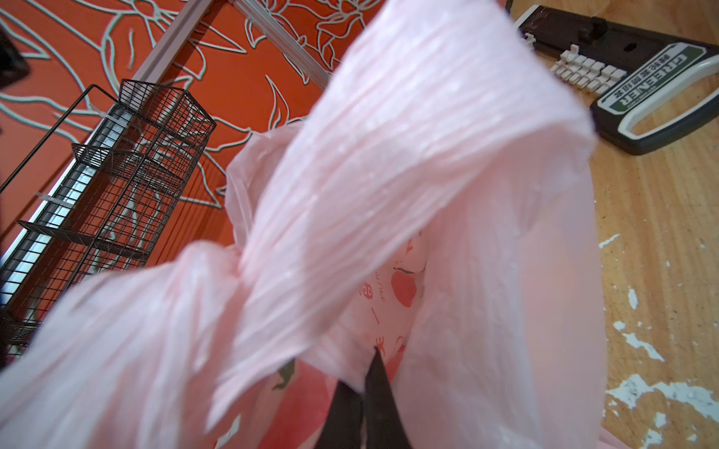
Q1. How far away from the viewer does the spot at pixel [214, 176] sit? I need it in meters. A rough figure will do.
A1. I'd say 0.55 meters.

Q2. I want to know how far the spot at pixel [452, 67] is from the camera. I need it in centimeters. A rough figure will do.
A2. Somewhere near 5 centimeters.

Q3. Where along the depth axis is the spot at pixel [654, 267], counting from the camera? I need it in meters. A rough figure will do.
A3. Maybe 0.20 meters.

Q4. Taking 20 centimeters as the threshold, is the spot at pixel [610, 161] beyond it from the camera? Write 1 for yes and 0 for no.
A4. 1

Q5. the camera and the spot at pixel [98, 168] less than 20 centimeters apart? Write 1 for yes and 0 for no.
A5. 0

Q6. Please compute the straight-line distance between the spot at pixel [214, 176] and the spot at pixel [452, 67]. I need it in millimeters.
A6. The distance is about 609 millimeters.

